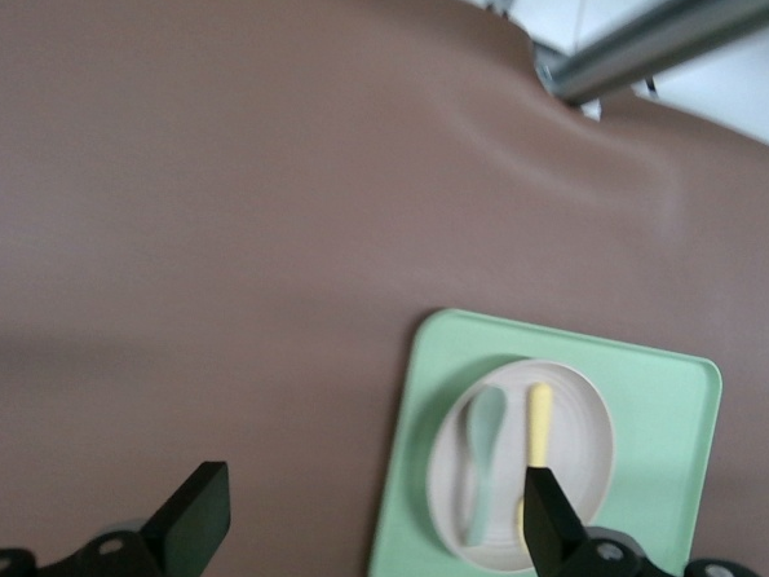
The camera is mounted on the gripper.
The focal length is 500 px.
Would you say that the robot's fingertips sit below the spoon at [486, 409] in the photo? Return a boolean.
True.
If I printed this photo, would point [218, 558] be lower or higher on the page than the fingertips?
In the photo, point [218, 558] appears lower than the fingertips.
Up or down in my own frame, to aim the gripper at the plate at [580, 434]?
For pointing at the plate at [580, 434], the required vertical shift in the tool frame is down.
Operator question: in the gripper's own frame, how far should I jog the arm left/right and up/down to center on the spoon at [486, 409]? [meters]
Move the gripper 0.078 m right and 0.053 m down.
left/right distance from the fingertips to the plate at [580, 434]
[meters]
Probably 0.174 m right.
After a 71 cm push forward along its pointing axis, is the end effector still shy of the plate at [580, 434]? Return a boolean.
false
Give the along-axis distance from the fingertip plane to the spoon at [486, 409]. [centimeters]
Looks like 26.8 cm.
